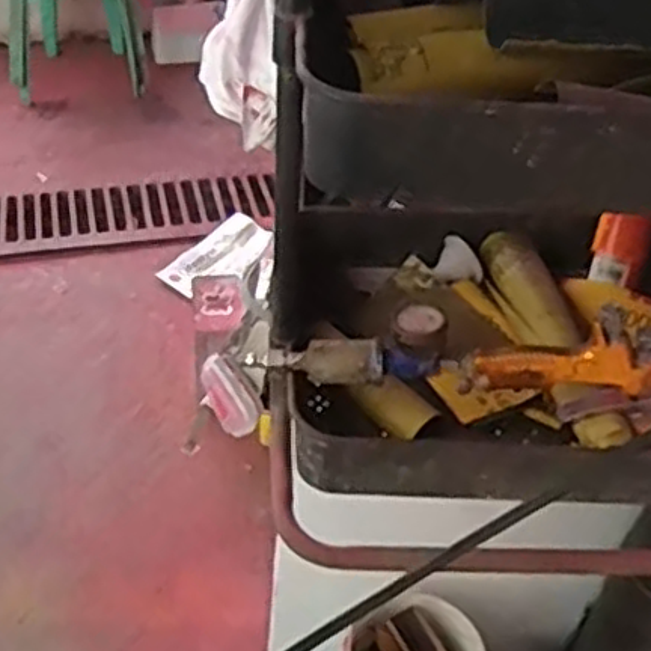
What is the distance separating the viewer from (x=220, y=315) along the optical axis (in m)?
1.794

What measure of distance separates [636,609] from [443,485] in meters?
0.530

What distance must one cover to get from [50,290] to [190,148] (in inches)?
25.27

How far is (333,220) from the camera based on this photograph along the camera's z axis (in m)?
0.929

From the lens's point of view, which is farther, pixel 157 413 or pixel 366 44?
pixel 157 413

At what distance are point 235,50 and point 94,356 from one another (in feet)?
4.574

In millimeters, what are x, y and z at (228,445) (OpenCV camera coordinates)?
(-195, 232, 1806)

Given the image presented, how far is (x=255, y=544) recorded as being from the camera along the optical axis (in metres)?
1.718

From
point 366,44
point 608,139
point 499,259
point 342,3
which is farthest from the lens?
point 499,259

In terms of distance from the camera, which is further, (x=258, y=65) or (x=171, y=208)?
(x=171, y=208)

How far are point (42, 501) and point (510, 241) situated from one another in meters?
1.241

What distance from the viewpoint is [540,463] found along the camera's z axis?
0.720 m

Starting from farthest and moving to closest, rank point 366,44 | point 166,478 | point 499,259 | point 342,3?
point 166,478 → point 499,259 → point 342,3 → point 366,44

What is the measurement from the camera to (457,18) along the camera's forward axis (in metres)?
0.626

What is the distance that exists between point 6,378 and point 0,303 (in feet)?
0.717

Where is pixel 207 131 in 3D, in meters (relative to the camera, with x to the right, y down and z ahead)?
(-0.340, -0.558, 2.538)

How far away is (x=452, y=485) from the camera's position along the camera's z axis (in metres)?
0.728

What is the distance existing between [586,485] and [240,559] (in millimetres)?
1076

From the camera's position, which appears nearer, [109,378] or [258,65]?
[258,65]

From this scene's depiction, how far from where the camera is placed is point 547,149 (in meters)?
0.525

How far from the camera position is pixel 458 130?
1.652ft

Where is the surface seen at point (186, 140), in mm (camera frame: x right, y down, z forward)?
(-400, -531, 2528)

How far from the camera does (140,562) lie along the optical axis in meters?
1.709
